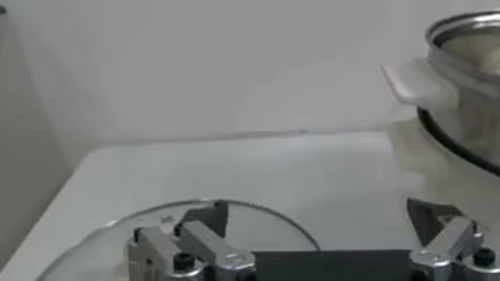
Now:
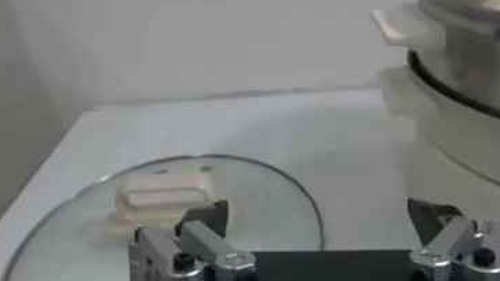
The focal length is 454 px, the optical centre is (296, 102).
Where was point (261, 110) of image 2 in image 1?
[267, 153]
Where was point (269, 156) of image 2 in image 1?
[276, 202]
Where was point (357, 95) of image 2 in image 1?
[363, 138]
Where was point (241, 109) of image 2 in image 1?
[247, 151]
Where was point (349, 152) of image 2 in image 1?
[356, 198]
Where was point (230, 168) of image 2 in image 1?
[237, 215]
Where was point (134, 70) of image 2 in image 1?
[141, 111]
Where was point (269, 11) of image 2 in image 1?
[276, 54]
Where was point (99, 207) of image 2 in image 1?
[107, 256]
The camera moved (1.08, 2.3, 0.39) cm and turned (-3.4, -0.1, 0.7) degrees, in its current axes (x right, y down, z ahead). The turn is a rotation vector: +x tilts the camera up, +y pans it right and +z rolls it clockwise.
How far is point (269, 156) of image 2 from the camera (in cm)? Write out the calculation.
In image 1: (276, 202)
Lens distortion: small
Without the rotation = (276, 202) rotated by (3.4, 0.1, -0.7) degrees = (278, 174)
Disparity in y = 174 - 156 = 18 px
Pixels from centre = 174 - 102 = 72 px
Depth = (focal length * move down - pixels from centre * move ahead) / disparity = (454 * 2.3 - 72 * 0.39) / 18 = (1044.2 - 28.08) / 18 = 1016.12 / 18 = 56.5 cm
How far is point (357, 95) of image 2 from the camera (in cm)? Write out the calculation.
In image 1: (363, 138)
Lens distortion: small
Without the rotation = (363, 138) rotated by (3.4, 0.1, -0.7) degrees = (364, 110)
Disparity in y = 110 - 95 = 15 px
Pixels from centre = 110 - 102 = 8 px
Depth = (focal length * move down - pixels from centre * move ahead) / disparity = (454 * 2.3 - 8 * 0.39) / 15 = (1044.2 - 3.12) / 15 = 1041.08 / 15 = 69.4 cm
